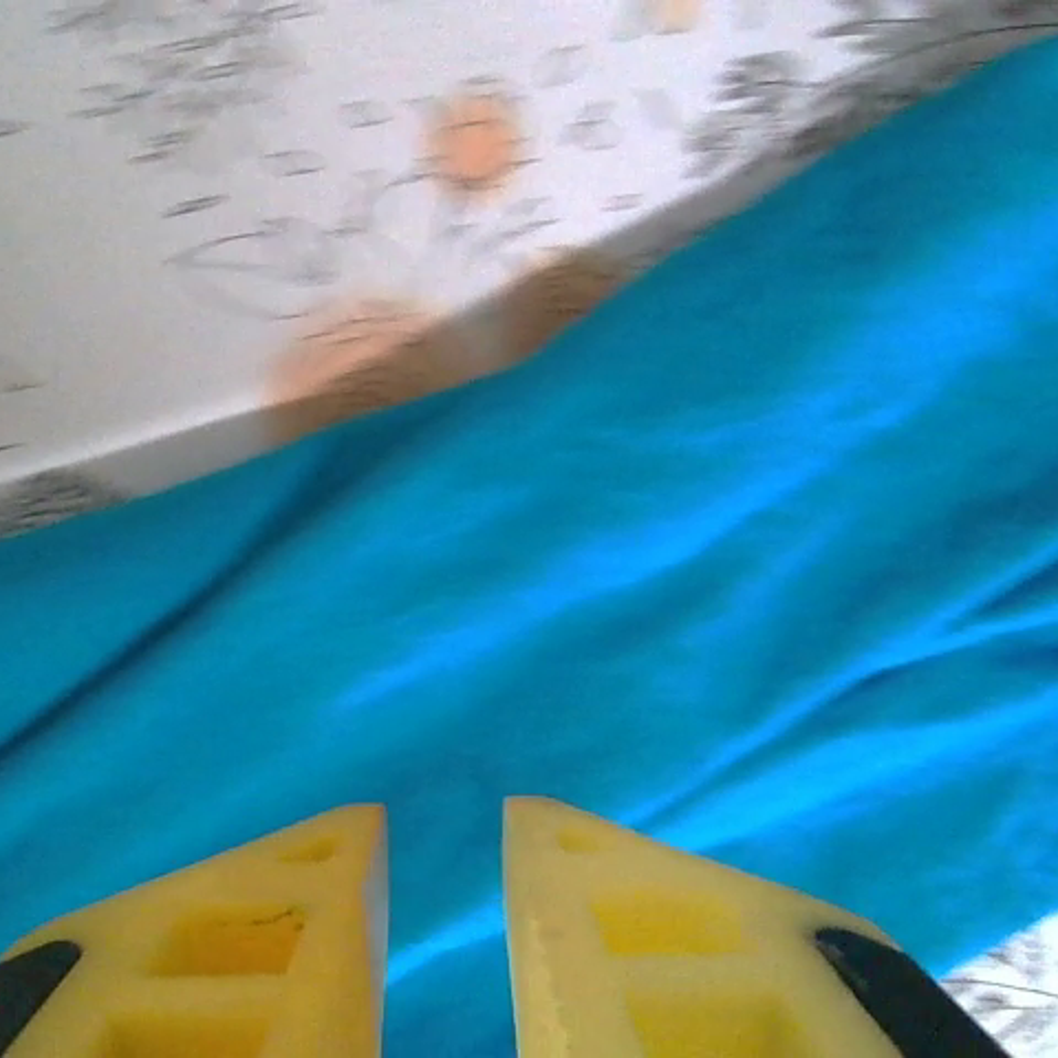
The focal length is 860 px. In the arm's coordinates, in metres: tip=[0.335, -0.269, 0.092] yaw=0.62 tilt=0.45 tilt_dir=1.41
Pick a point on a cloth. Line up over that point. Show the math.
Cloth: at (763, 589)
Going straight down, the gripper lands at: (339, 690)
Gap right in the image ≈ 0.085 m
Gap up in the image ≈ 0.011 m
Image right, in the arm's axes = (cos(yaw), sin(yaw)) = (cos(0.62), sin(0.62)) = (0.814, 0.581)
Image up, in the arm's axes = (-sin(yaw), cos(yaw)) = (-0.581, 0.814)
Move = gap right * image right + gap up * image up = 0.085 * (0.814, 0.581) + 0.011 * (-0.581, 0.814) = (0.063, 0.058) m
New position = tip + move = (0.335, -0.269) + (0.063, 0.058) = (0.398, -0.211) m
Length of the move = sqrt(0.063^2 + 0.058^2) = 0.086 m
Lined up before the move (within 0.02 m)? 0.086 >= 0.02, so no
